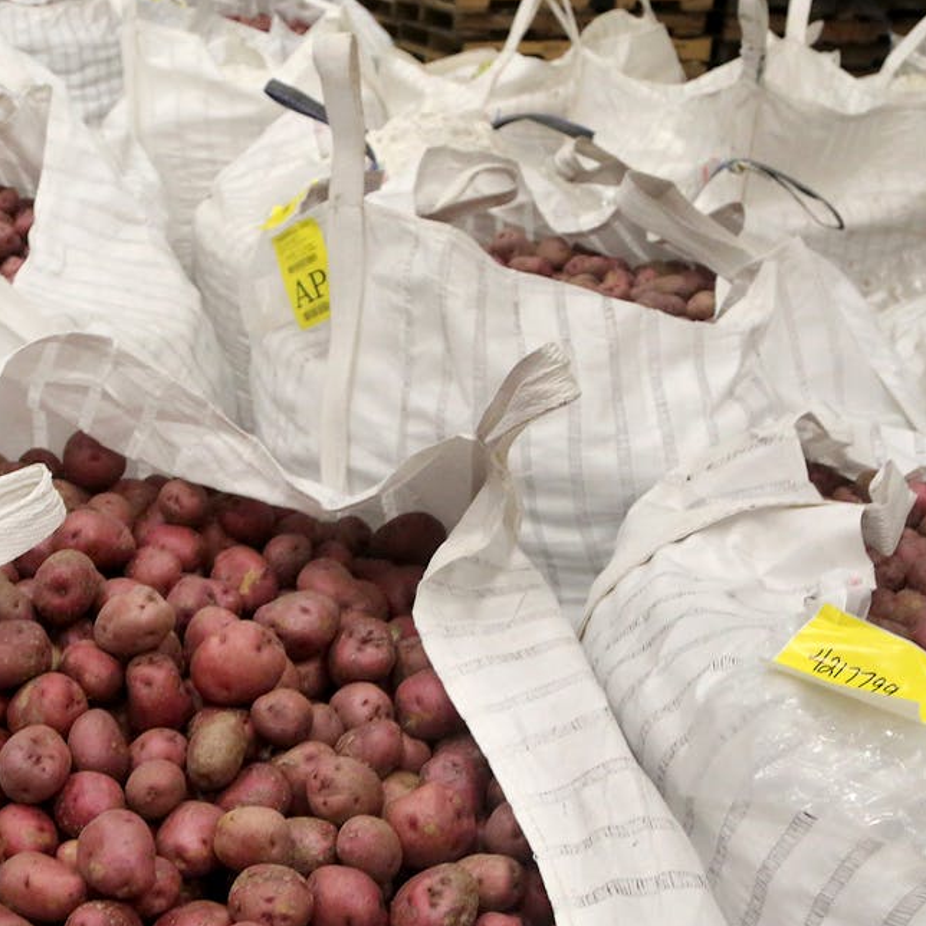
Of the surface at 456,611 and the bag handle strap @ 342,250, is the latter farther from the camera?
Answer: yes
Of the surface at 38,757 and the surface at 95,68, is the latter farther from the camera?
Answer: yes
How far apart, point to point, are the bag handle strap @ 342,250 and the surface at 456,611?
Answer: Somewhere around 0.53 m.
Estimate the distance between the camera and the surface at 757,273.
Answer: 2.15 m.
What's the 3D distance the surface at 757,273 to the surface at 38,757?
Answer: 1.28 m
